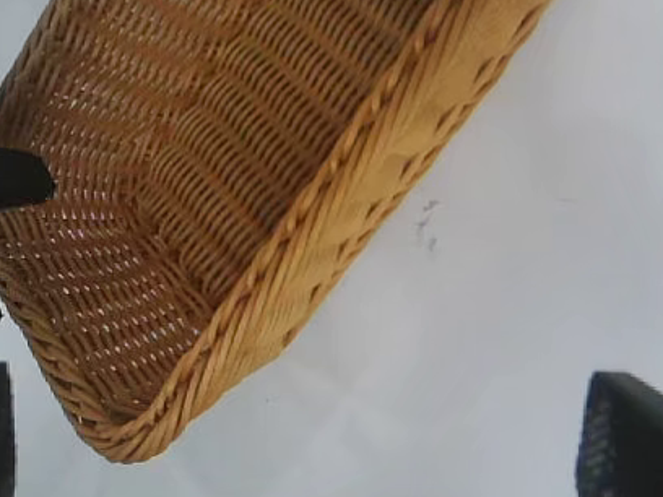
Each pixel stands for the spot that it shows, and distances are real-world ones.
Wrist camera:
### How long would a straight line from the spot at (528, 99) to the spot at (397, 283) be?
about 8.6 centimetres

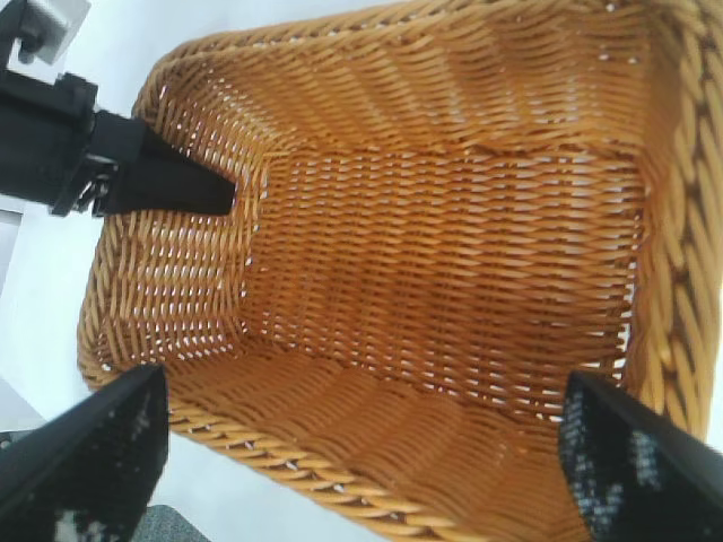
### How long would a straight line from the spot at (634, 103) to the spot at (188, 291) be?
about 25.4 centimetres

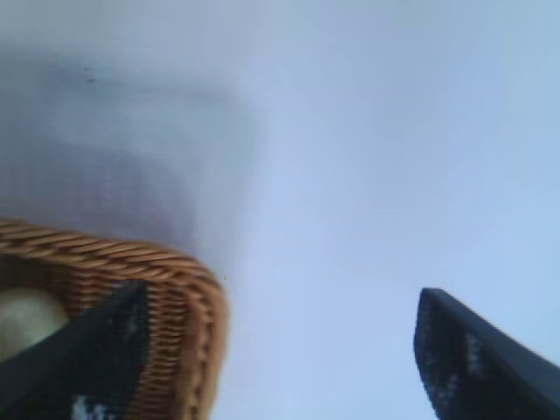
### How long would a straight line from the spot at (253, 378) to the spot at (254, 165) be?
about 14.8 centimetres

